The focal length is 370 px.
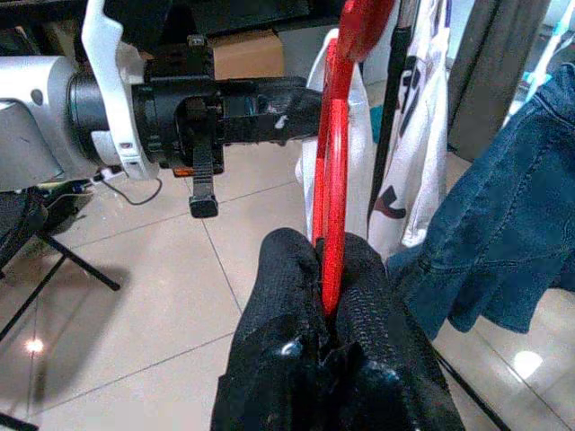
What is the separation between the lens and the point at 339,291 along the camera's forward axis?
0.229 feet

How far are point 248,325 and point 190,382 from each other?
918mm

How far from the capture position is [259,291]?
71 mm

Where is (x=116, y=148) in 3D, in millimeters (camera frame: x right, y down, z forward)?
(-79, -30, 169)

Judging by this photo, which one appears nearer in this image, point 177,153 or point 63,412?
point 177,153

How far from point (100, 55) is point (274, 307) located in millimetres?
134

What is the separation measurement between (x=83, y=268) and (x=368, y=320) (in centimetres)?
113.0

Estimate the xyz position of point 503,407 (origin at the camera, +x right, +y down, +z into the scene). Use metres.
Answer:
(0.495, 0.439, 0.811)

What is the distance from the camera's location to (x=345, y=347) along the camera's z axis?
61mm

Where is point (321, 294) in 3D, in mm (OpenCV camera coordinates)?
(7, 16, 71)

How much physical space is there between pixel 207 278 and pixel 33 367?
1.580ft

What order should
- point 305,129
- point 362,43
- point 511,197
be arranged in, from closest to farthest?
point 362,43 → point 305,129 → point 511,197

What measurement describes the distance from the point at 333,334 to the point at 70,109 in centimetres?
16.4

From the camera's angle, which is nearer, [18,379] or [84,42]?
[84,42]

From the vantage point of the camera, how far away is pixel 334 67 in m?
0.07

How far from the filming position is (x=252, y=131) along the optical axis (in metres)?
0.19

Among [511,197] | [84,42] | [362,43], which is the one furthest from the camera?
[511,197]

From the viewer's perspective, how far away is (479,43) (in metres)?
1.17

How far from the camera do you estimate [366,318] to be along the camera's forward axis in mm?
63

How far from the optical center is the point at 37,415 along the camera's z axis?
84.8 centimetres

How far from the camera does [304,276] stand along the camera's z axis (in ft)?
0.24

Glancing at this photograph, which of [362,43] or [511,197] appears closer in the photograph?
[362,43]

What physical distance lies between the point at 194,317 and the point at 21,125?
2.905ft
